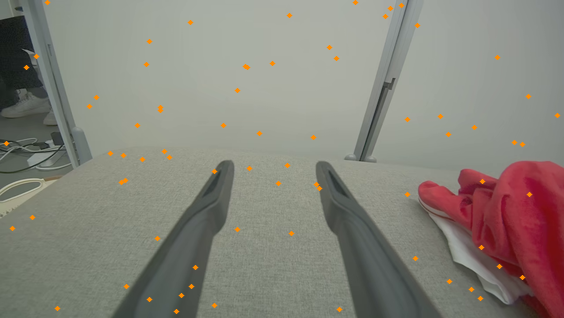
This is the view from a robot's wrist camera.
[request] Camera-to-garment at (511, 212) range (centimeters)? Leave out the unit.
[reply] 18.6
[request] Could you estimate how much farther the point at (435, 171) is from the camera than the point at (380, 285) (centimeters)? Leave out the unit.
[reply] 38.8
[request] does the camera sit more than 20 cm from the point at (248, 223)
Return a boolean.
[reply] true
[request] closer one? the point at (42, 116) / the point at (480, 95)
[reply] point at (480, 95)
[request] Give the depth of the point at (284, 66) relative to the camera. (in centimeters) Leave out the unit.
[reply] 62.0
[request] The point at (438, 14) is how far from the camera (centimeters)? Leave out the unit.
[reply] 54.3
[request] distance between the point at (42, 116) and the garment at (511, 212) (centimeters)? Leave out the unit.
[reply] 229.3
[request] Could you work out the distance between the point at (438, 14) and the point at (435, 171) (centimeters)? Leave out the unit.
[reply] 42.7
